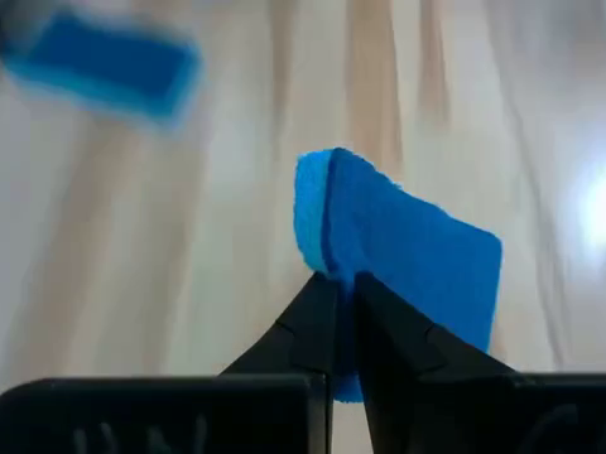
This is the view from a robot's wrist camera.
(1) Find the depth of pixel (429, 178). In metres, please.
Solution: 0.280 m.
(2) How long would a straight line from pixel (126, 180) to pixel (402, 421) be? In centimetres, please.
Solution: 22.1 cm.
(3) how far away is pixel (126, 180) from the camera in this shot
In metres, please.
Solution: 0.242 m.
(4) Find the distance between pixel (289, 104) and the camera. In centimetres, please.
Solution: 28.6 cm.
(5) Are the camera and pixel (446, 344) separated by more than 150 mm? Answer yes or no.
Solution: No.
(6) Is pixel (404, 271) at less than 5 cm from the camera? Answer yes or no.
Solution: No.
